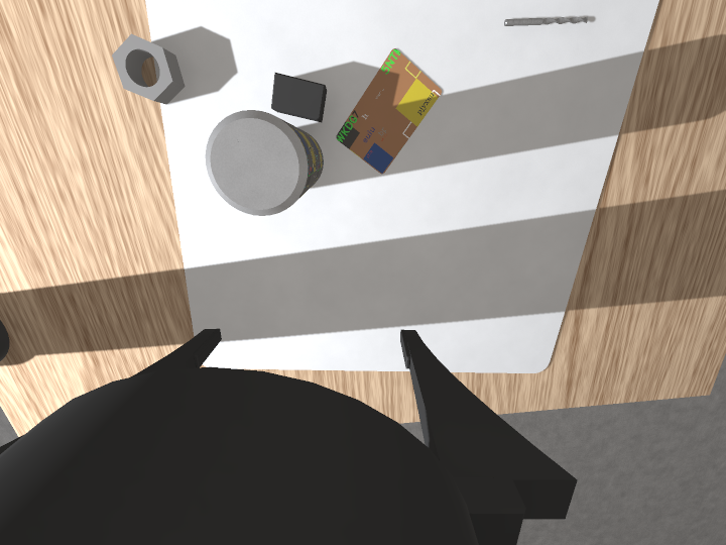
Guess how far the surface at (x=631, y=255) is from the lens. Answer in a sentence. That's 13.5 in.
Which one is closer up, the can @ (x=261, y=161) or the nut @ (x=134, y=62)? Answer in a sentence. The closer one is the can.
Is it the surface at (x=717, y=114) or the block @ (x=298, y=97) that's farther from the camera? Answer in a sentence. It would be the surface at (x=717, y=114).
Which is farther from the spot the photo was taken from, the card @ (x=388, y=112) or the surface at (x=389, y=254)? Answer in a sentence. The farther one is the surface at (x=389, y=254).
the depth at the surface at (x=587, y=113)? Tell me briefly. Approximately 11.4 in.
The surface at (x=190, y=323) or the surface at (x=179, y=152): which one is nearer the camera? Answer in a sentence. The closer one is the surface at (x=179, y=152).
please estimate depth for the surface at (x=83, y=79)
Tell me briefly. 10.4 in or so.
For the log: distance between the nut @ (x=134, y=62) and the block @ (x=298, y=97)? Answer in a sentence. It comes to 5.2 in.
